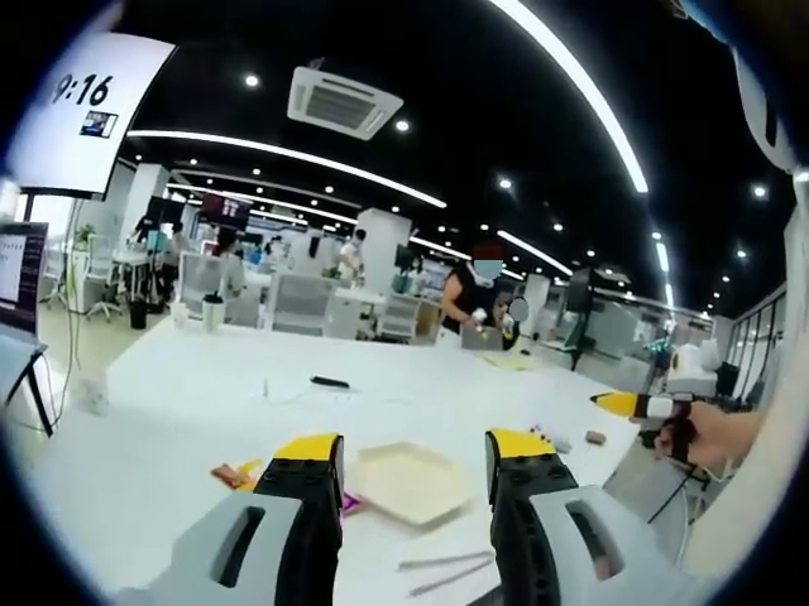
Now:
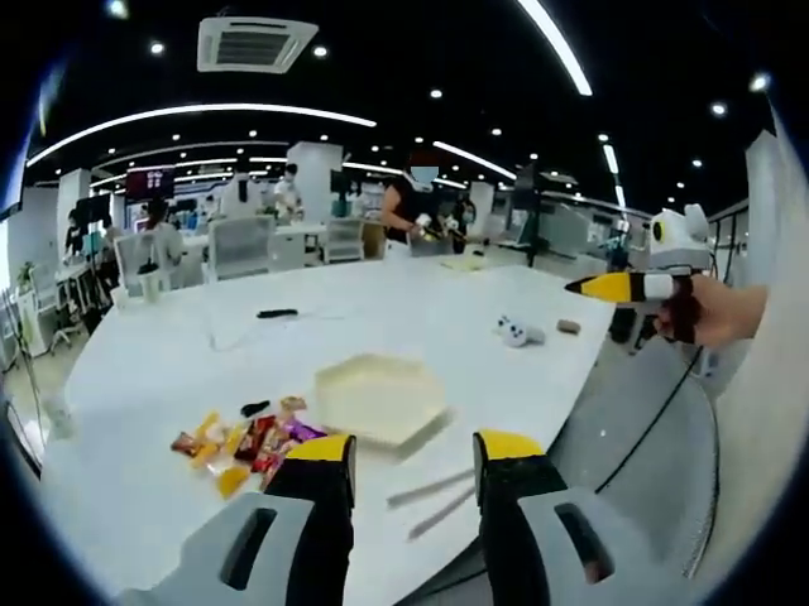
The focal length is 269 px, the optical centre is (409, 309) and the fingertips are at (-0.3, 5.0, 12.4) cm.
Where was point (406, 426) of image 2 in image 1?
[428, 509]
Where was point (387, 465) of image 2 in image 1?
[405, 538]
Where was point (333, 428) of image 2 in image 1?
[364, 496]
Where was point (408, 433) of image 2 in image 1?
[429, 516]
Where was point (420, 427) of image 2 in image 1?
[441, 512]
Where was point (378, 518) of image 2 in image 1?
[389, 574]
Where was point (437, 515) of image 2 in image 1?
[442, 581]
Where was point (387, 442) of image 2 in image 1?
[408, 518]
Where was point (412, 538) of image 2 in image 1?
[415, 594]
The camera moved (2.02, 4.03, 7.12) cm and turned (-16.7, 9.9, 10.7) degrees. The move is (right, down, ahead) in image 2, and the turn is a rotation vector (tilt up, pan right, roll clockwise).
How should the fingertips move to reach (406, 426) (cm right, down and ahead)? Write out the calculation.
In image 1: (428, 509)
Lens distortion: too large to triangulate
Depth by eye: about 35.9 cm
Right of the camera: about -0.4 cm
Down from the camera: about 16.7 cm
From the fingertips = (right, down, depth) - fingertips = (-0.4, 16.7, 35.9) - (-0.3, 5.0, 12.4) = (-0.1, 11.7, 23.5) cm
If I closed now, would that point be between the fingertips? no
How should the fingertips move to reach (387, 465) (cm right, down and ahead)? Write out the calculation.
In image 1: (405, 538)
Lens distortion: too large to triangulate
Depth by eye: about 30.0 cm
Right of the camera: about -2.8 cm
Down from the camera: about 19.8 cm
From the fingertips = (right, down, depth) - fingertips = (-2.8, 19.8, 30.0) - (-0.3, 5.0, 12.4) = (-2.5, 14.8, 17.6) cm
If I closed now, would that point be between the fingertips? no
